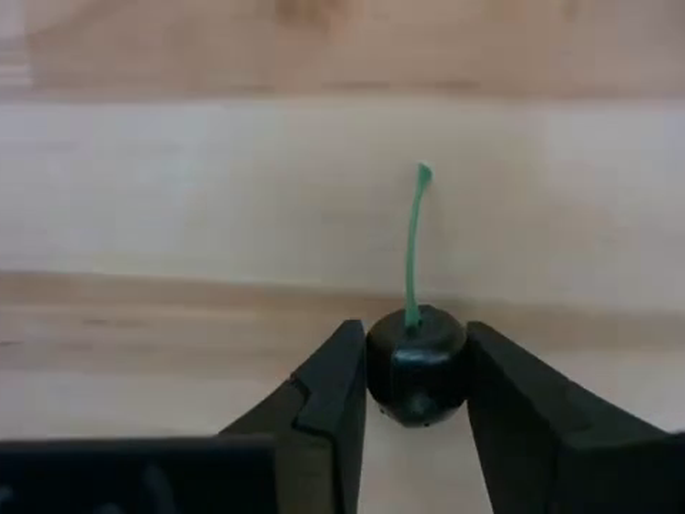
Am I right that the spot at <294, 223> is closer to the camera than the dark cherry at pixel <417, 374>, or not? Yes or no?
no

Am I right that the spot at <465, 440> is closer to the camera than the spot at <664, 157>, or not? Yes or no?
no

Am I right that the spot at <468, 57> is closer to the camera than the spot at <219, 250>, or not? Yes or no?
yes

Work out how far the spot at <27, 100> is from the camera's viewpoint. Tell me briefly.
The depth of the spot at <27, 100> is 14 centimeters.

